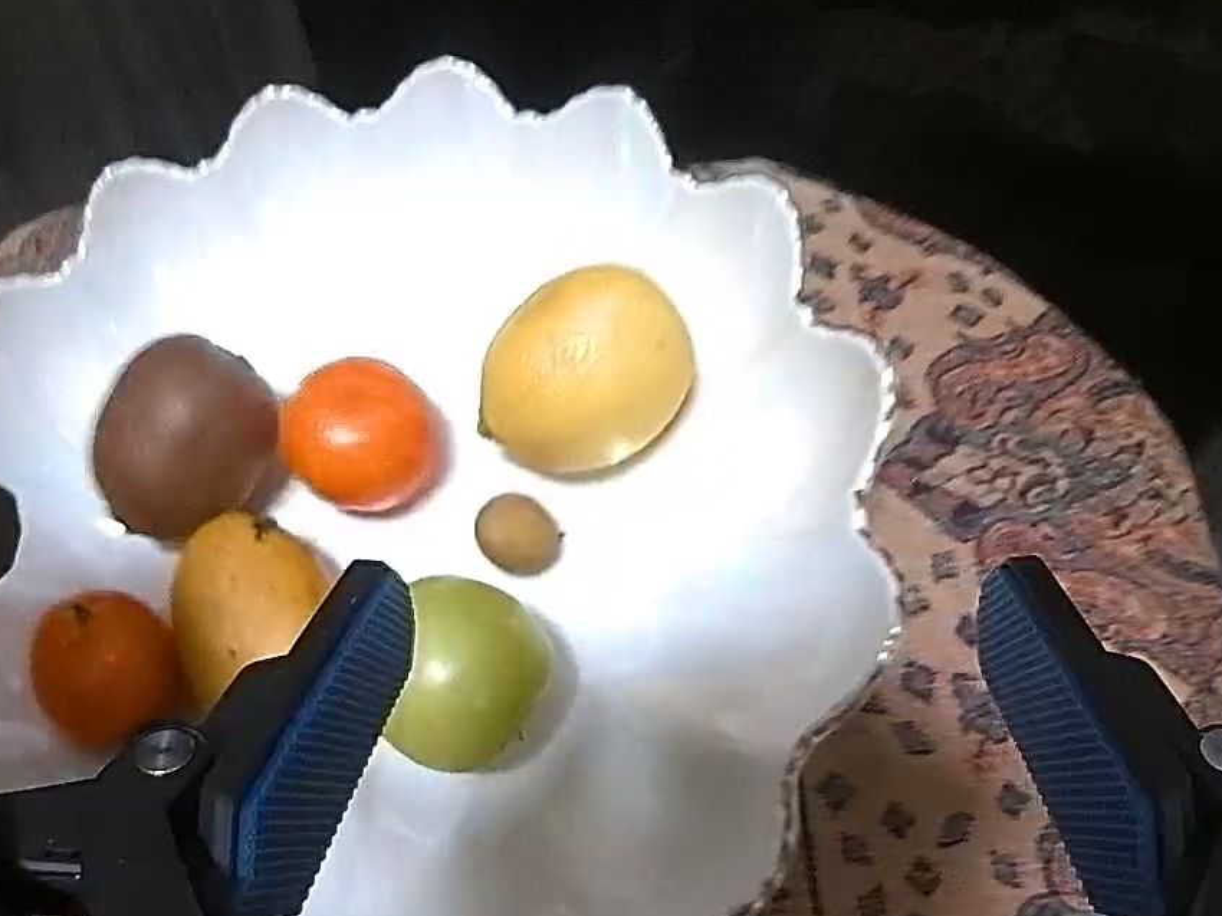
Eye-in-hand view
Since the brown kiwi won't move, the green fruit at (472,669) must go to the left in the image to meet it.
In image terms, the vertical direction the green fruit at (472,669) must move to reach the small brown round fruit at (519,529) is up.
Since the small brown round fruit at (519,529) won't move, the yellow mango must go to the right in the image to meet it.
Vertical direction in the photo, the white scalloped plate at (420,160) to the small brown round fruit at (519,529): down.
